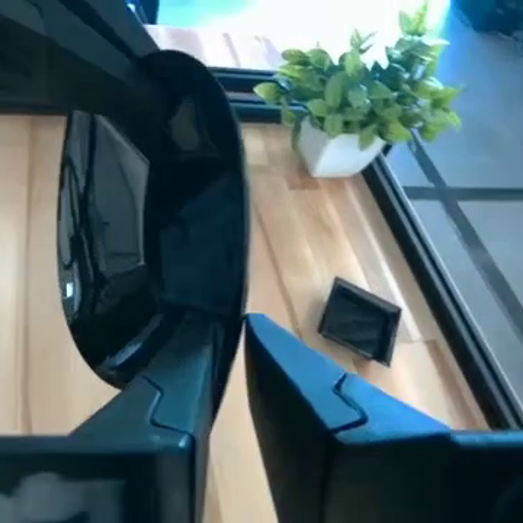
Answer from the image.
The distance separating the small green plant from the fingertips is 36 centimeters.
